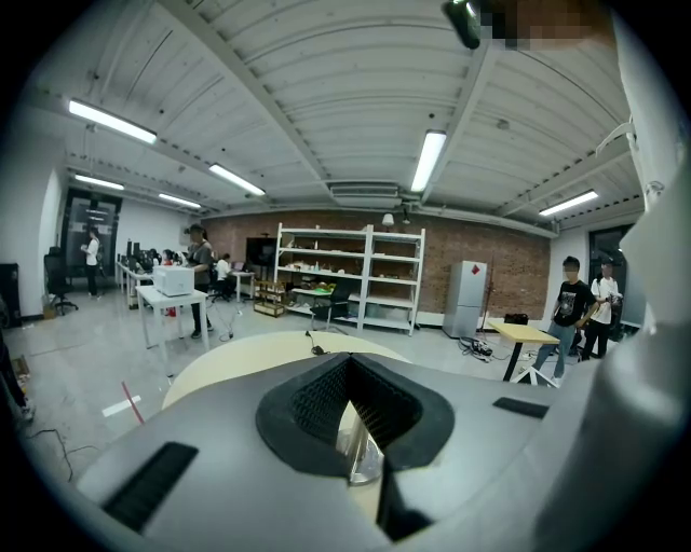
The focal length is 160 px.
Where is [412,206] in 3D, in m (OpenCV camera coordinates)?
(1.355, -1.407, 3.087)

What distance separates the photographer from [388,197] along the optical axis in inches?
112.23

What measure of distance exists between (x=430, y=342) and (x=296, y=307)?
8.838ft

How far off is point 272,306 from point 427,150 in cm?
370.2

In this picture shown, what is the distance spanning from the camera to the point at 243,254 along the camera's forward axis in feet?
14.268

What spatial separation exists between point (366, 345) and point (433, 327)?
307.9 cm

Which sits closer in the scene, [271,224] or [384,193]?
[384,193]

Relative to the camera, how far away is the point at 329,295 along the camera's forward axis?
298.7 centimetres

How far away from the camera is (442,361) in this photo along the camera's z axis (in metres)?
1.923

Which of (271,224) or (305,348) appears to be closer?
(305,348)

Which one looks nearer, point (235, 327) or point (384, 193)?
point (235, 327)

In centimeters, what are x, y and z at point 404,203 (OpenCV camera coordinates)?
(114.0, -142.8, 300.9)

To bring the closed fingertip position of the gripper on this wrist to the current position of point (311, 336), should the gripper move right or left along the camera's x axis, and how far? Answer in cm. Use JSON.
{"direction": "left", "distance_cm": 21.3}

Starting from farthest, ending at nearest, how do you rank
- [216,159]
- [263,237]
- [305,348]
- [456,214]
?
1. [263,237]
2. [456,214]
3. [216,159]
4. [305,348]

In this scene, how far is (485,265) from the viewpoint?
8.344 ft

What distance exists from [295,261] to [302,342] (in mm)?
3275

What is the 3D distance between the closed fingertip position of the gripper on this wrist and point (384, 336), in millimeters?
2861

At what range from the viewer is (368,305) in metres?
3.227

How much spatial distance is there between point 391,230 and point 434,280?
57.47 inches

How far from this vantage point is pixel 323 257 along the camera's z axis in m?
3.713

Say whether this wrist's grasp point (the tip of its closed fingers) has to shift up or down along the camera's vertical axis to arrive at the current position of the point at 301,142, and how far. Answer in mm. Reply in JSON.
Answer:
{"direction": "up", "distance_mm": 1864}

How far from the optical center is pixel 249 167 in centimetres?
246.1

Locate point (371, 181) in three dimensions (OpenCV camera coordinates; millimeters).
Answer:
(445, -1678, 2689)

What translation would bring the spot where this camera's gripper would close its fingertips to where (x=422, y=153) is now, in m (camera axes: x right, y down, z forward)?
(0.812, -1.372, 1.330)

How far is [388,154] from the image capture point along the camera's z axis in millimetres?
2040

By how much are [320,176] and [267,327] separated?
109.65 inches

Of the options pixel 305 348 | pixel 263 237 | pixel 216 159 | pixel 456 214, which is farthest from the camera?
pixel 263 237
